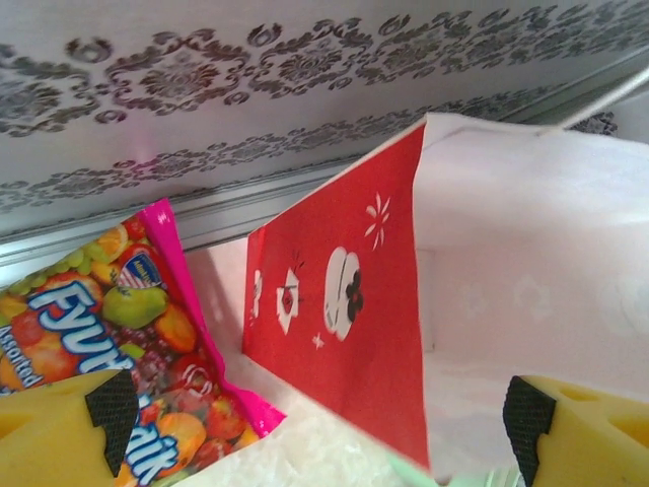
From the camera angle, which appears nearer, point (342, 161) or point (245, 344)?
point (245, 344)

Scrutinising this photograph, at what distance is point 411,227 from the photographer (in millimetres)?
129

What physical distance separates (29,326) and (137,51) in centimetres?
21.5

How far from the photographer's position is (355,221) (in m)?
0.169

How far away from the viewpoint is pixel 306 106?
243 mm

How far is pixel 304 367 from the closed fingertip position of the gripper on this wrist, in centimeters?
11.9

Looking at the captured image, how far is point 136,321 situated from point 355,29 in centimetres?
24.0

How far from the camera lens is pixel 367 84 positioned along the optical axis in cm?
23.7

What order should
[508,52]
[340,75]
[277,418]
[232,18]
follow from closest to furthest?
1. [232,18]
2. [340,75]
3. [508,52]
4. [277,418]

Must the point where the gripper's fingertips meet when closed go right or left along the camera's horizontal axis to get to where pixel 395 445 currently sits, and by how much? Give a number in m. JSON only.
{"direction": "right", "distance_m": 0.024}

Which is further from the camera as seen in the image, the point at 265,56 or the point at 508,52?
the point at 508,52

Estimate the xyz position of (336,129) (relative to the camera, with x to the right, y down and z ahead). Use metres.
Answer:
(0.015, -0.093, 0.316)

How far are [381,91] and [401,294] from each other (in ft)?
0.557

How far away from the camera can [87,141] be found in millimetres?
196

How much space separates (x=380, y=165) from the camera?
0.153 metres

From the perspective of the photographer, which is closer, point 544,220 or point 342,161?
point 544,220

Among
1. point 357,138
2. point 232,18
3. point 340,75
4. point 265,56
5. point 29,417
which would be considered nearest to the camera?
point 29,417

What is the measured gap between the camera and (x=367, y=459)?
39.3cm

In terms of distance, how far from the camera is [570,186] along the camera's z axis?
218 mm

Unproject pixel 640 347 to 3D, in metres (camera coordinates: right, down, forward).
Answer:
(0.199, 0.062, 0.244)

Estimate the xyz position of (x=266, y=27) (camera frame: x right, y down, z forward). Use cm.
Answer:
(-1.9, -8.0, 14.4)

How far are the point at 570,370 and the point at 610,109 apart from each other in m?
0.295

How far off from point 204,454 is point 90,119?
0.253 m

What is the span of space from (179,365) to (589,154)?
284 millimetres

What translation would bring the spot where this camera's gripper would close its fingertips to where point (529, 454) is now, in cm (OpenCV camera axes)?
(4.5, 1.0, -0.9)

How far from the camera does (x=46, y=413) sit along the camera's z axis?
70mm

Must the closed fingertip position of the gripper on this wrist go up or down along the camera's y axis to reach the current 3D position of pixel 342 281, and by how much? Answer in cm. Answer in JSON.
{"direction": "up", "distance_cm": 1.9}
